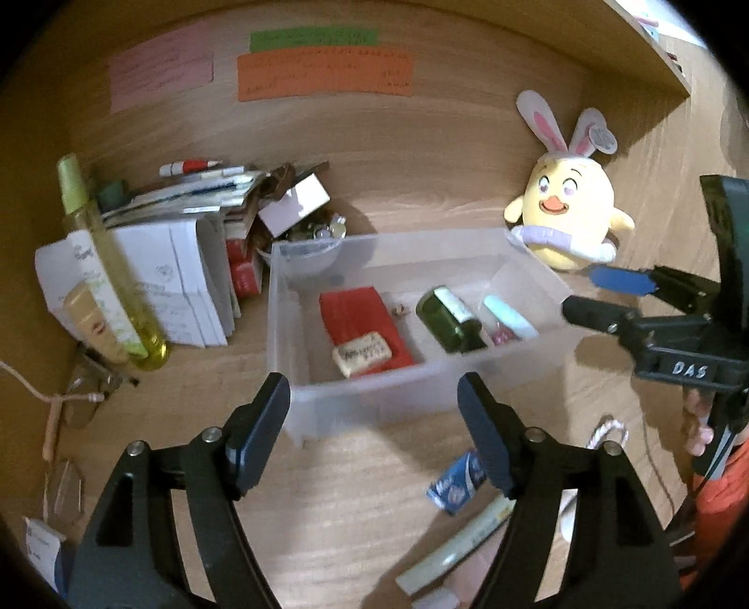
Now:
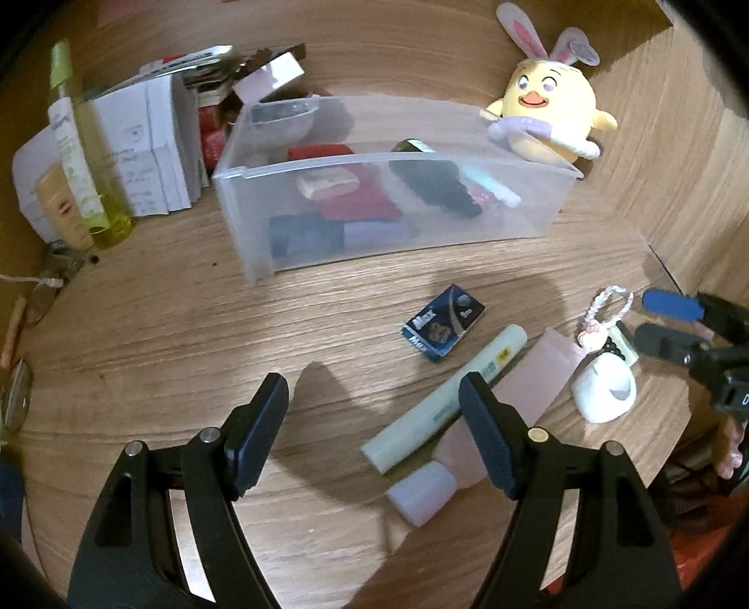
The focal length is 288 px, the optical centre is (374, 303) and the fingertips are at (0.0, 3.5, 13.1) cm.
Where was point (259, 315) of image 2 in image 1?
[308, 477]
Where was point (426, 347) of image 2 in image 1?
[446, 507]
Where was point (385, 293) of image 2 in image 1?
[415, 457]
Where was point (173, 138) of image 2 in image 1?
[205, 287]
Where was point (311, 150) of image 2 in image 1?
[342, 299]
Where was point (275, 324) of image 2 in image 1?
[322, 486]
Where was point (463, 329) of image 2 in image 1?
[475, 489]
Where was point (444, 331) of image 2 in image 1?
[460, 492]
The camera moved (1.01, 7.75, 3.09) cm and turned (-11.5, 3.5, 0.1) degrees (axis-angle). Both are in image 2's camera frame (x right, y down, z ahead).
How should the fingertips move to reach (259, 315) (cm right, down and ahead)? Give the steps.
In image 1: (308, 477)
Lens distortion: too large to triangulate
Depth ≈ 15.6 cm
Right of the camera ≈ -6.6 cm
Down from the camera ≈ 0.7 cm
Offset = (right, down, depth) - fingertips = (-6.6, 0.7, 15.6) - (0.0, 3.5, 13.1) = (-6.6, -2.8, 2.5) cm
Between the fingers? no
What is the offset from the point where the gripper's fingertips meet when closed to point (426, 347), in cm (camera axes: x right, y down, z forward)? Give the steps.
In image 1: (446, 507)
Lens distortion: too large to triangulate
Depth ≈ 14.5 cm
Right of the camera = (x - centre x) · depth / focal length = (426 - 374) · 14.5 / 288 = 2.6 cm
Down from the camera = (y - centre y) · depth / focal length = (347 - 303) · 14.5 / 288 = 2.2 cm
Offset = (right, down, depth) - fingertips = (2.6, 2.2, 14.5) - (0.0, 3.5, 13.1) = (2.6, -1.3, 1.4) cm
Between the fingers? no
